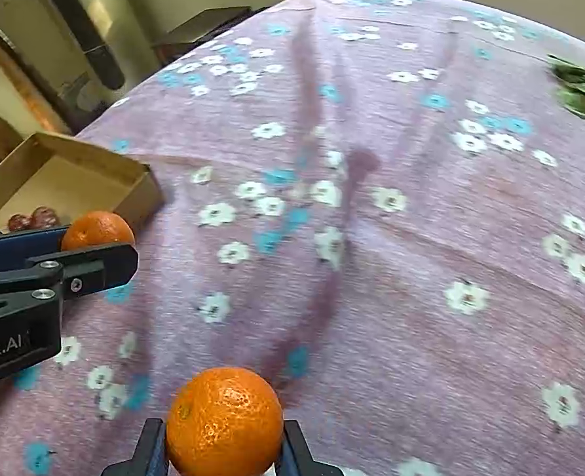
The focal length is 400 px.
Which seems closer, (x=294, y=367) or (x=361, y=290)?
(x=294, y=367)

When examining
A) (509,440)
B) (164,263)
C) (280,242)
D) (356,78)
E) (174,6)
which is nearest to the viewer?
(509,440)

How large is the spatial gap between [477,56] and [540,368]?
1.155 ft

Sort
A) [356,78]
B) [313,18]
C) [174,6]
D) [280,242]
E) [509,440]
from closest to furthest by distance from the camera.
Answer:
1. [509,440]
2. [280,242]
3. [356,78]
4. [313,18]
5. [174,6]

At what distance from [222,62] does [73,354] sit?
1.237 feet

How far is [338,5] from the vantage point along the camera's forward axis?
533 millimetres

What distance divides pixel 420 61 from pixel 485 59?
79mm

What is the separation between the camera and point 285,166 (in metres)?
0.31

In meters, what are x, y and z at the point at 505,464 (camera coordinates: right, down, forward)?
(0.109, 0.099, 0.152)

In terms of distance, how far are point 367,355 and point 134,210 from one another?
0.640ft

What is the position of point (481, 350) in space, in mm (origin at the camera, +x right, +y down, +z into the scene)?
(102, 53, 192)

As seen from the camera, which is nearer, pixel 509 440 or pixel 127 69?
pixel 509 440

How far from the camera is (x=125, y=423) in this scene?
0.638 ft

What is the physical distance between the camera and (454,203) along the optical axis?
0.26m

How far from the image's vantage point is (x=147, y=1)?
172.2cm

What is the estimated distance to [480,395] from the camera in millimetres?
177

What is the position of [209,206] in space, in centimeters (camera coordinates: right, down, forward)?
(-6.1, -2.4, 29.7)

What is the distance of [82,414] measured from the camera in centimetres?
20.3

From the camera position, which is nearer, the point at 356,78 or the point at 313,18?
the point at 356,78

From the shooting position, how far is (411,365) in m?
0.19

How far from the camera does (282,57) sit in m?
0.44

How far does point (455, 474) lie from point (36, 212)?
0.35 metres

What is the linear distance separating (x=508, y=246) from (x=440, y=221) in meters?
0.05
